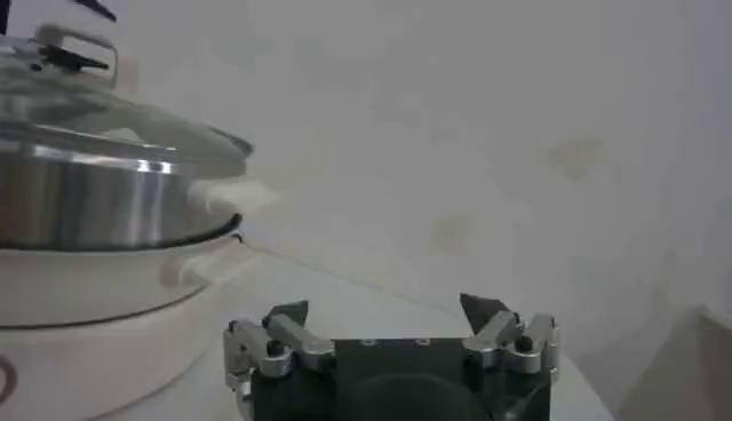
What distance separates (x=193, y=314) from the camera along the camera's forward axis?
338mm

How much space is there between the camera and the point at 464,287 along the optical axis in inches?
25.76

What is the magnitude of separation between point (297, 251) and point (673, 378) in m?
0.691

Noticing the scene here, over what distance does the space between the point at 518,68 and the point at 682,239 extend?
15.00 inches

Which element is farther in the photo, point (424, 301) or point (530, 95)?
point (424, 301)

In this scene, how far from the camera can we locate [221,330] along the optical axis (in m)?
0.442

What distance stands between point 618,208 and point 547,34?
296 millimetres

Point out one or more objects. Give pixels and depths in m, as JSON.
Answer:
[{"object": "pot wall", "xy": [93, 211], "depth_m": 0.229}]

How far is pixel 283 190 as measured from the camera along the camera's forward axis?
2.202 feet

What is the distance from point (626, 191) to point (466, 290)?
11.84 inches

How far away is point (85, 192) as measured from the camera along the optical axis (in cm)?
22.3

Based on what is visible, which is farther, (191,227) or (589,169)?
(589,169)

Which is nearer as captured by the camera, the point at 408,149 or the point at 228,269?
the point at 228,269

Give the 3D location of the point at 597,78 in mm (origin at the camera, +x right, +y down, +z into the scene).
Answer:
(350, -210, 565)

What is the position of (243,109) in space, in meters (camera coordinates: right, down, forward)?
(-0.224, -0.189, 0.661)

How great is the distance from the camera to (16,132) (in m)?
0.200

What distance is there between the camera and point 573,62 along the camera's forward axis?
0.566 m

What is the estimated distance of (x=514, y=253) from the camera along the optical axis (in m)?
0.632
